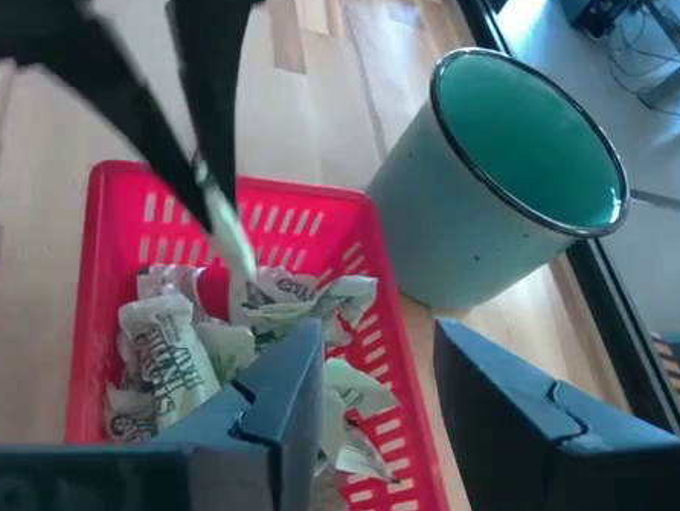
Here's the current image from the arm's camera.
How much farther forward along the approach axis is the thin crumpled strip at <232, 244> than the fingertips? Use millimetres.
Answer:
Estimated 61 mm.
